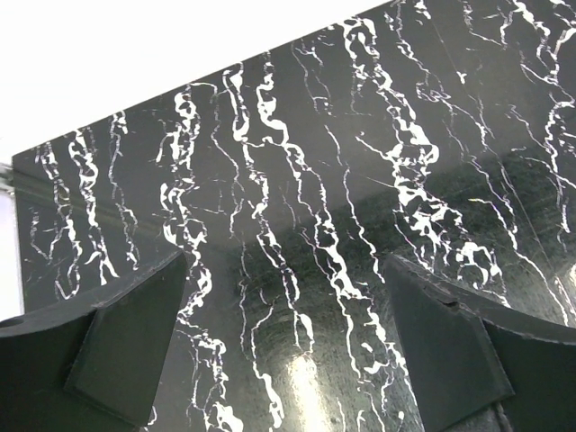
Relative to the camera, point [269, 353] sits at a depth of 37.0 centimetres.
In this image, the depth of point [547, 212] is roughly 34.4 centimetres.
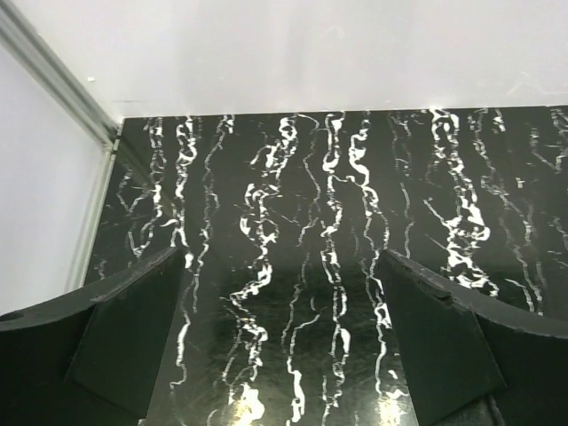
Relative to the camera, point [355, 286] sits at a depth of 43.3 centimetres.
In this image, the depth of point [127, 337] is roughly 9.8 centimetres.
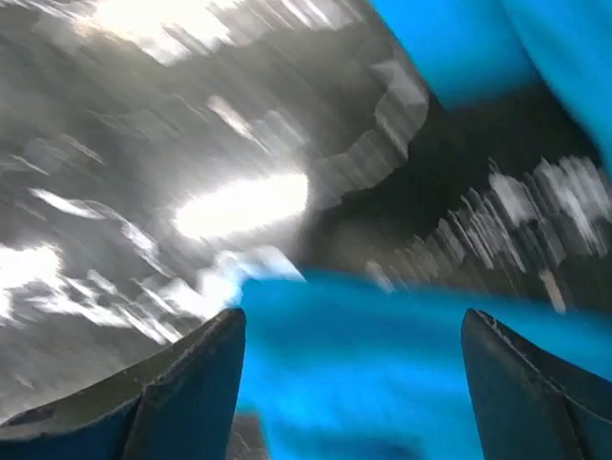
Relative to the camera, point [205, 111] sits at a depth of 17.8 centimetres.
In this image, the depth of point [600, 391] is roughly 8.1 centimetres.
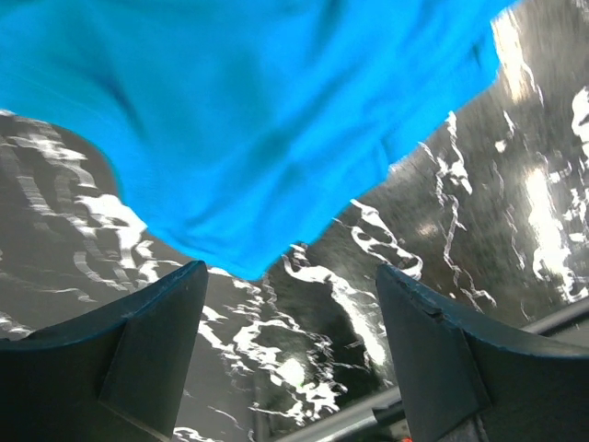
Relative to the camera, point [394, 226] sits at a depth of 26.3 centimetres.
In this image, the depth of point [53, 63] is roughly 16.5 centimetres.
